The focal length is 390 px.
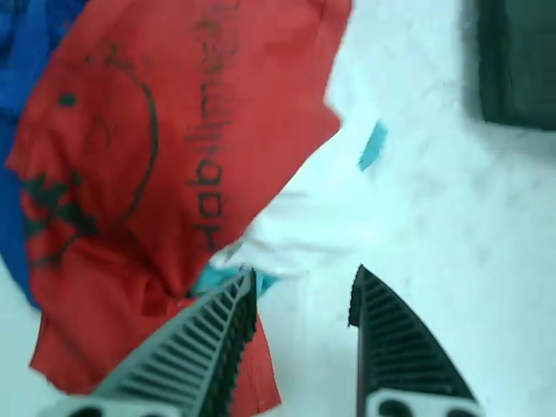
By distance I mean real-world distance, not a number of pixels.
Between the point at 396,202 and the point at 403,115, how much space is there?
58mm

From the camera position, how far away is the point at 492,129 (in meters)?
0.250

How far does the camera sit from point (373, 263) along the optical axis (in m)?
0.266

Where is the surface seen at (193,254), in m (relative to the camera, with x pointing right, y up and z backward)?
(-0.047, -0.024, -0.216)

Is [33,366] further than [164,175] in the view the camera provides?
Yes

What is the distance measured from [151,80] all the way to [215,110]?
1.48 inches

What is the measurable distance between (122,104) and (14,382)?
27.3cm

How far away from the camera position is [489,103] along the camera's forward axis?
248mm

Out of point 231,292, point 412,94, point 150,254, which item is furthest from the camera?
point 412,94

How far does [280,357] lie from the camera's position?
279mm

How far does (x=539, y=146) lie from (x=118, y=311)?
10.51 inches

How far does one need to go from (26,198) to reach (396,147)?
22.7 centimetres

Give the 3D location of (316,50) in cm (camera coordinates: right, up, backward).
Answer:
(2.3, 9.6, -23.8)

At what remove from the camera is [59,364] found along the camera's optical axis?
236 mm

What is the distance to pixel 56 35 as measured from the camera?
0.849 feet

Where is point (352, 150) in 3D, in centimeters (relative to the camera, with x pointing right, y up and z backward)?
(4.6, 3.7, -24.6)

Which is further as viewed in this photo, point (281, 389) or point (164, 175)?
point (281, 389)

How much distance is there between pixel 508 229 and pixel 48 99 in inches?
11.41

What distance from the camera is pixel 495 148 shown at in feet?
0.819

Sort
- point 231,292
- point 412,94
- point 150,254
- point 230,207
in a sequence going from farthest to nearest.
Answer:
1. point 412,94
2. point 150,254
3. point 230,207
4. point 231,292

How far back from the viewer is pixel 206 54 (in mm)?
207

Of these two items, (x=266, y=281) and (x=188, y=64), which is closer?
(x=188, y=64)

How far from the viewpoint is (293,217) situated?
0.225 metres
